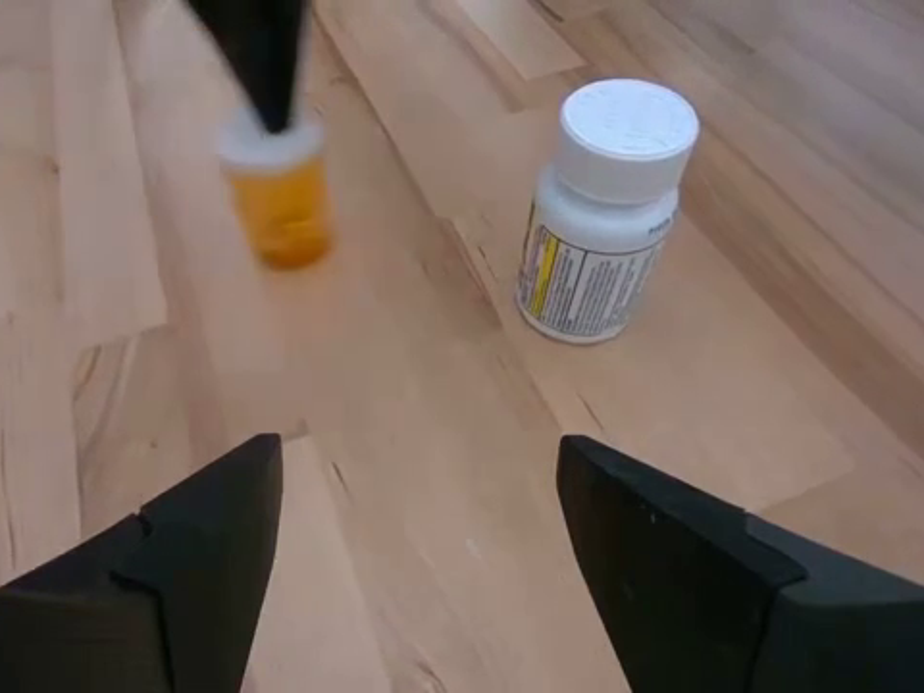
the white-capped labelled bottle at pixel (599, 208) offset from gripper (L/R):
66 millimeters to the right
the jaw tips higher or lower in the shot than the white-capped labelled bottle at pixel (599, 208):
lower
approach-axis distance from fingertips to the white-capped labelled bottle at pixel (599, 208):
117 millimeters
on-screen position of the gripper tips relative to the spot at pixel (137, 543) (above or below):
above
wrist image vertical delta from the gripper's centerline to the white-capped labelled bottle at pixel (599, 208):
27 millimeters up
